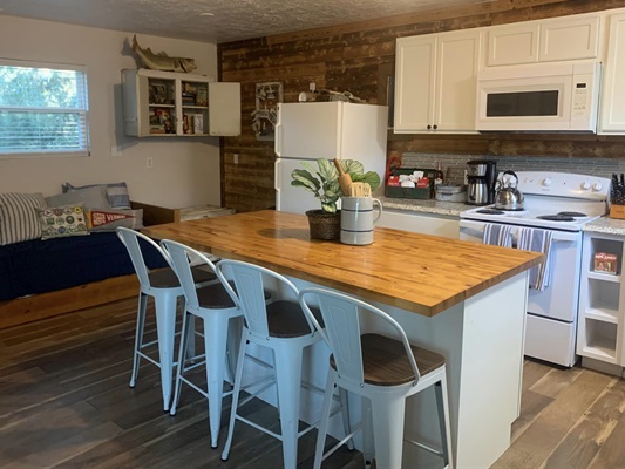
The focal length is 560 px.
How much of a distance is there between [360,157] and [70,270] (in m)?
2.41

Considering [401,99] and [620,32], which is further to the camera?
[401,99]

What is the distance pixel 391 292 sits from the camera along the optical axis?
1.80 m

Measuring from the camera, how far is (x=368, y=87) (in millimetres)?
4876

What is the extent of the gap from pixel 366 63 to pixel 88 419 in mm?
3547

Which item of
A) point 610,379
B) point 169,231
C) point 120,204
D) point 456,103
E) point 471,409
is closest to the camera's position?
point 471,409

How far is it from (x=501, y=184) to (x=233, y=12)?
2415 mm

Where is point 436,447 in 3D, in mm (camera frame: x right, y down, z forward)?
(470, 805, 2149)

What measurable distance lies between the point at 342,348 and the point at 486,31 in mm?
2869

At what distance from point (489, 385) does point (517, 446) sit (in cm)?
54

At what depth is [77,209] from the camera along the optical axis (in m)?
4.65

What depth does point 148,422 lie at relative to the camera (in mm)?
2706

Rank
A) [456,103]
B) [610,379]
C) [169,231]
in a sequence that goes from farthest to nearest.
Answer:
[456,103] > [610,379] > [169,231]

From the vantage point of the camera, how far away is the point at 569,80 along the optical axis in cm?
346

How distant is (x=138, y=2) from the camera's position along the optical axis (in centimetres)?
401

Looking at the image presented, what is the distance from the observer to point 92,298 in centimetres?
444

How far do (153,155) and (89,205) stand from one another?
98 cm

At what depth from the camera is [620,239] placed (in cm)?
319

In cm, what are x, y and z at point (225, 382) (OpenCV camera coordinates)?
(-47, 81, 308)

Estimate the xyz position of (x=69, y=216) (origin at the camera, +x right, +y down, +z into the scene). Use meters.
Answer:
(-1.99, -0.15, 4.57)

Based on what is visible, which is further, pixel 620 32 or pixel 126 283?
pixel 126 283

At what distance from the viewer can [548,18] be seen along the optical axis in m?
3.76

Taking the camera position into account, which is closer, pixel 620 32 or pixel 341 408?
pixel 341 408
